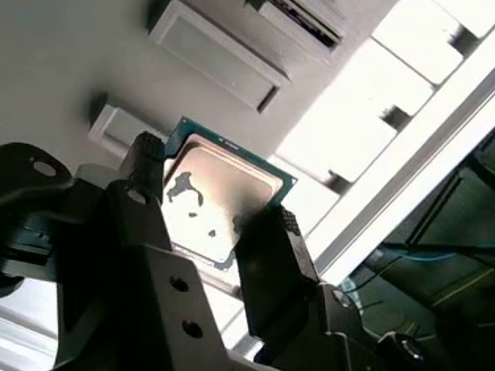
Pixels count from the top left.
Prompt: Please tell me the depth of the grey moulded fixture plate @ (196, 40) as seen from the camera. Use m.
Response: 0.199 m

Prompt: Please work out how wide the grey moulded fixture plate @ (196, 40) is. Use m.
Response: 0.018 m

